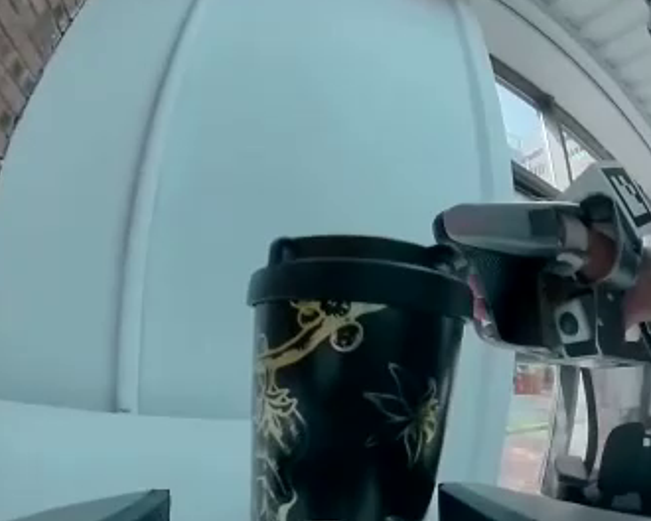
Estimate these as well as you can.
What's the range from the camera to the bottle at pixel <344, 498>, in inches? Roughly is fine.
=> About 3in.
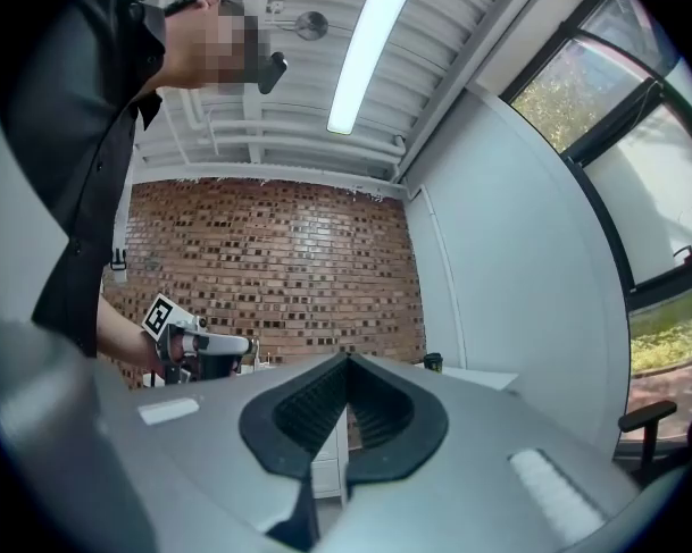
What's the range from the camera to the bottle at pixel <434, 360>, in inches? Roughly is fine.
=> About 25in.
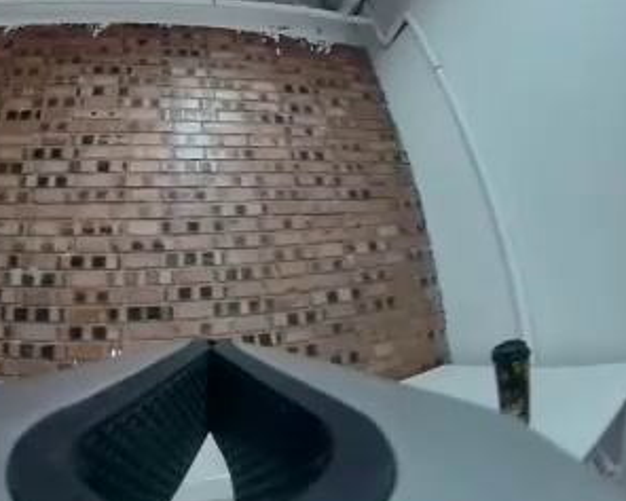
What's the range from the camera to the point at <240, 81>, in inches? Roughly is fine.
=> About 51in.
